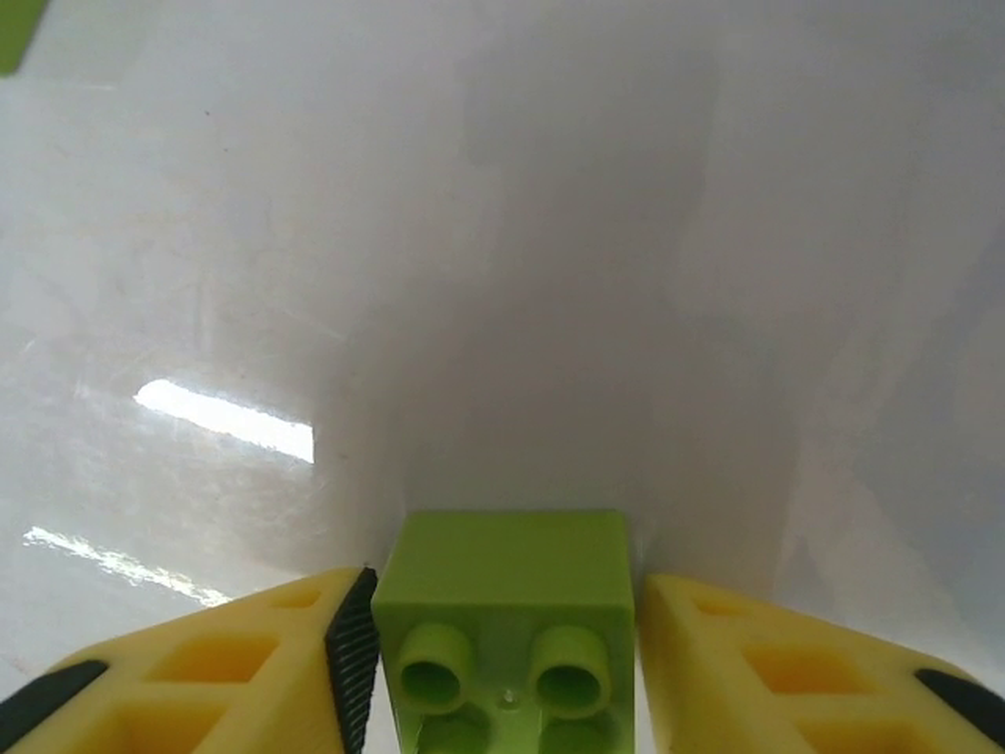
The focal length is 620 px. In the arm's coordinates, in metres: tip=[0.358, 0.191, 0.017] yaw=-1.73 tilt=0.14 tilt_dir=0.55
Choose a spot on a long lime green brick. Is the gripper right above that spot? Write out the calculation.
Long lime green brick: at (504, 611)
Going straight down, the gripper lands at: (508, 597)
Error right in the picture ≈ 0.000 m
Error up in the picture ≈ 0.011 m, after correcting for the viewing angle (in raw pixels, the point is below the landing spot)
Picture right, in the arm's axes = (cos(yaw), sin(yaw)) = (cos(-1.73), sin(-1.73)) = (-0.159, -0.987)
Picture up, in the arm's axes = (-sin(yaw), cos(yaw)) = (0.987, -0.159)
Move = error right · picture right + error up · picture up = 0.000 · (-0.159, -0.987) + 0.011 · (0.987, -0.159) = (0.011, -0.002) m
New position = tip + move = (0.358, 0.191) + (0.011, -0.002) = (0.369, 0.189) m
Distance to move = √(0.011² + (-0.002)²) = 0.011 m
Lined up (within 0.02 m)? 0.011 < 0.02, so yes
